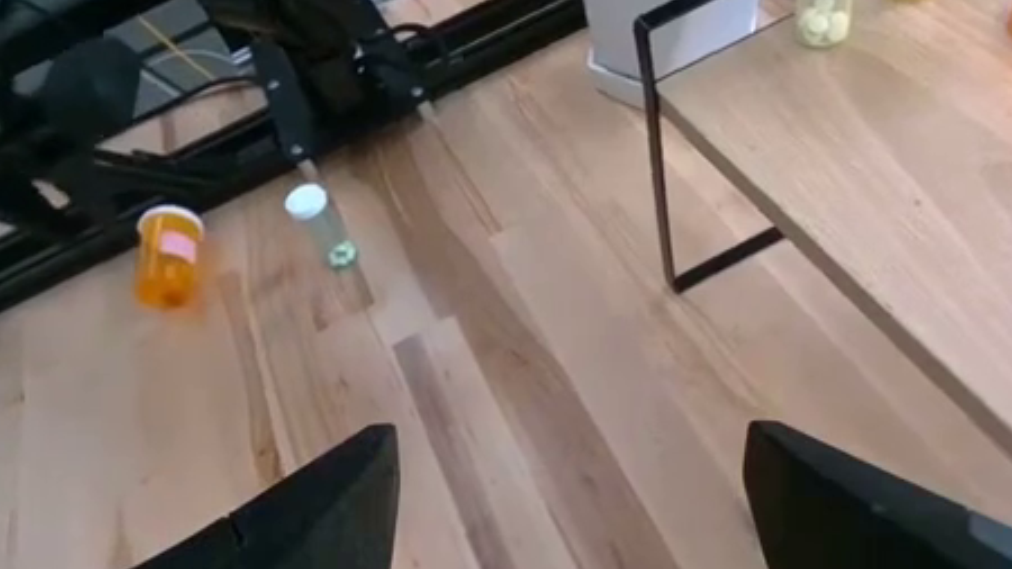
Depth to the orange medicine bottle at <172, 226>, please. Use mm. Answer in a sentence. The camera is separated from the orange medicine bottle at <172, 226> by 522 mm.
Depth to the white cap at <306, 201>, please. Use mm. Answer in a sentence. The camera is separated from the white cap at <306, 201> by 475 mm.
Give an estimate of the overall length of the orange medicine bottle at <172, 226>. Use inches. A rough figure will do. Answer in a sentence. The actual length of the orange medicine bottle at <172, 226> is close to 3 in.
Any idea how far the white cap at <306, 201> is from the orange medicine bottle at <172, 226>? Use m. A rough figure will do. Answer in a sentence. The actual distance between the white cap at <306, 201> and the orange medicine bottle at <172, 226> is close to 0.12 m.
